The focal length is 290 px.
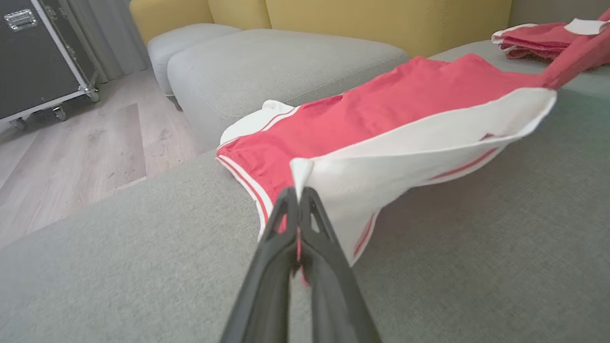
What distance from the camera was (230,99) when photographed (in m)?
0.669

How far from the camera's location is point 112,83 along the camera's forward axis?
108.63 inches

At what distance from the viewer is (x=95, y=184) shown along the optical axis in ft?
3.858

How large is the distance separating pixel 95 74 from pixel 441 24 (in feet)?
9.992

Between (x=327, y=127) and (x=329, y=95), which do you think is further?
(x=329, y=95)

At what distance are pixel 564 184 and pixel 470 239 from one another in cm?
10.9

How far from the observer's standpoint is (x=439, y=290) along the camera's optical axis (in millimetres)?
189

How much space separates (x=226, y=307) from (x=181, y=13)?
9.033ft

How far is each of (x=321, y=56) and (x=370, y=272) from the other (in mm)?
668

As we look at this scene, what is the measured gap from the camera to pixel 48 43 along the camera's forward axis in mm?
1822

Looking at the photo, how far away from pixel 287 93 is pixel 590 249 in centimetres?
55.8

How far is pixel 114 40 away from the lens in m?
2.866

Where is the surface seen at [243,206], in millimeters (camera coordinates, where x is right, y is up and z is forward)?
(-61, -35, 283)

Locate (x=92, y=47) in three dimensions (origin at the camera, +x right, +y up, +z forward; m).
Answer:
(-2.164, 1.273, 2.796)

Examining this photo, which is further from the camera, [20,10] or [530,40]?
[20,10]

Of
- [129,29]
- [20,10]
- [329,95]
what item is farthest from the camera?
[129,29]

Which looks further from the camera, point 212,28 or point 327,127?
point 212,28

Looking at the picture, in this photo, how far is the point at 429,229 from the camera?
22.5cm

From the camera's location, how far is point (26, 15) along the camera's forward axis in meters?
1.702

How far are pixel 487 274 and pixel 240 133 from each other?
331 mm

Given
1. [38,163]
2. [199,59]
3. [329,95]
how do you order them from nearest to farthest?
[329,95]
[199,59]
[38,163]

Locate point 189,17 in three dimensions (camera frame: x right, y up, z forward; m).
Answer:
(-0.978, 1.315, 2.384)

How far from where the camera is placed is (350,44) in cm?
82.0
